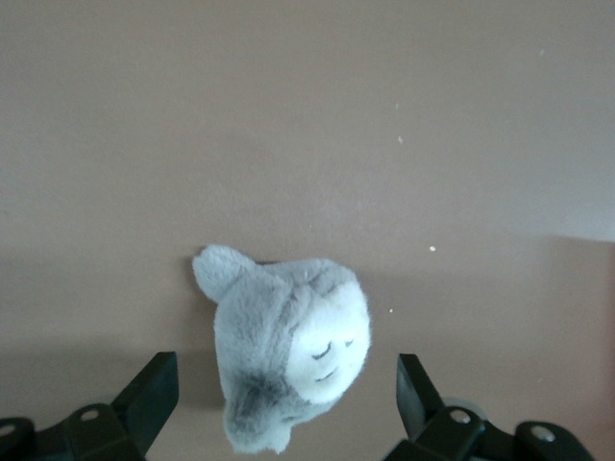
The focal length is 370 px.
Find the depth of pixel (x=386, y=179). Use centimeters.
26.5
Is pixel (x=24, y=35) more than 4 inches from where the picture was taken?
yep
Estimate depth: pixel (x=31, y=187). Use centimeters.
18.5
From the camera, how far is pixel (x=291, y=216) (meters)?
0.237
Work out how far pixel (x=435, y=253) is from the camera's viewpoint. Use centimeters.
28.1
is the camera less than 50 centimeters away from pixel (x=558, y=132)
yep
